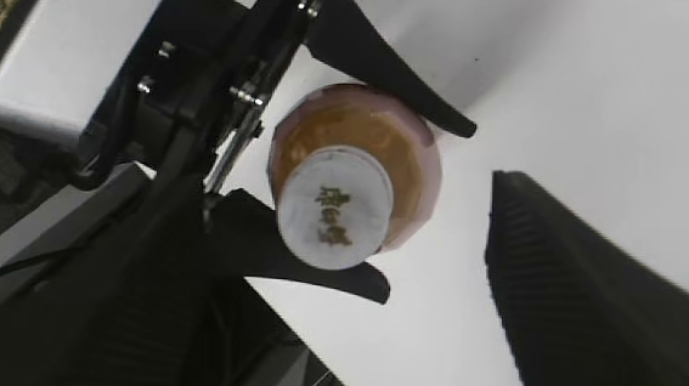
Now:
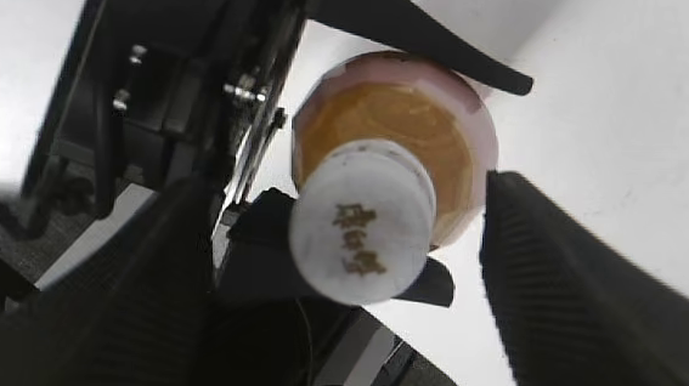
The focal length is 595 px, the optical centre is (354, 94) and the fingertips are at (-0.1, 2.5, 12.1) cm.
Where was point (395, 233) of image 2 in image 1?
[363, 215]
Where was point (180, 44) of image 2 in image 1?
[202, 47]
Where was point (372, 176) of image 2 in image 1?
[350, 170]
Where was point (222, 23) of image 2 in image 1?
[236, 37]
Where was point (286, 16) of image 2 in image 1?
[285, 41]
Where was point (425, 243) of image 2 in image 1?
[383, 230]
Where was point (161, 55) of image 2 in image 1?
[189, 52]
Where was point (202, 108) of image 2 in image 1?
[208, 103]
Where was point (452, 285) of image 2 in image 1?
[387, 287]
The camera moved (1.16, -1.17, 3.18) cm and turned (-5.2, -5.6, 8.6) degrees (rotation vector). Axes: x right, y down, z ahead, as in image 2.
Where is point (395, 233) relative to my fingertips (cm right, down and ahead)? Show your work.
Same point in image 1: (363, 215)
Lens distortion: small
Corrected for the turn = (363, 215) rotated by (5.2, 5.6, -8.6) degrees = (435, 153)
Shift in y = 153 - 233 = -80 px
Pixels from centre = 153 - 94 = 59 px
Depth = (focal length * move down - pixels from centre * move ahead) / shift = (595 * (-1.17) - 59 * 3.18) / (-80) = (-696.15 - 187.62) / (-80) = -883.77 / (-80) = 11.0 cm
Right of the camera = (x - centre x) * depth / focal length = (395 - 354) * 11.0 / 595 = 0.8 cm
Down from the camera = (y - centre y) * depth / focal length = (233 - 94) * 11.0 / 595 = 2.6 cm
Offset = (right, down, depth) - fingertips = (0.8, 2.6, 11.0) - (-0.1, 2.5, 12.1) = (0.9, 0.1, -1.1) cm
Would the fingertips close on that exact spot? yes
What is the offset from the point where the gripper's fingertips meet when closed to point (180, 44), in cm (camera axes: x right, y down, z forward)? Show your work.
Same point in image 1: (202, 47)
Lens distortion: small
Corrected for the turn = (202, 47) rotated by (5.2, 5.6, -8.6) degrees = (252, 13)
Shift in x = 252 - 180 = 72 px
Pixels from centre = 252 - 354 = -102 px
Depth = (focal length * move right - pixels from centre * move ahead) / shift = (595 * 1.16 - (-102) * 3.18) / 72 = (690.2 - (-324.36)) / 72 = 1014.56 / 72 = 14.1 cm
Right of the camera = (x - centre x) * depth / focal length = (180 - 354) * 14.1 / 595 = -4.1 cm
Down from the camera = (y - centre y) * depth / focal length = (44 - 94) * 14.1 / 595 = -1.2 cm
Offset = (right, down, depth) - fingertips = (-4.1, -1.2, 14.1) - (-0.1, 2.5, 12.1) = (-4.0, -3.7, 2.0) cm
Would the fingertips close on that exact spot? no
